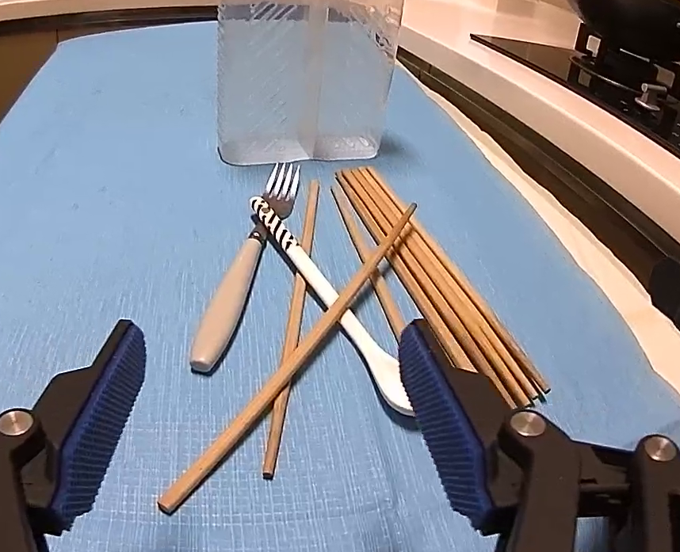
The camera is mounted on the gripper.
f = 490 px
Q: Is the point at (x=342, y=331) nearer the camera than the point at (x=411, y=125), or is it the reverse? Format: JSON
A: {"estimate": "point at (x=342, y=331)"}
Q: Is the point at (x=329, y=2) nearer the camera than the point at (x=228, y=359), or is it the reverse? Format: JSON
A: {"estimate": "point at (x=228, y=359)"}
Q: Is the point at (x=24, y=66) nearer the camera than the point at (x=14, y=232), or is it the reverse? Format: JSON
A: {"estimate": "point at (x=14, y=232)"}
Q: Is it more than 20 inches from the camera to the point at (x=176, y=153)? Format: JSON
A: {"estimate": false}
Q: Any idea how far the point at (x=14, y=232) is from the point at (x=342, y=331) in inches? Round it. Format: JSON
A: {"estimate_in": 9}
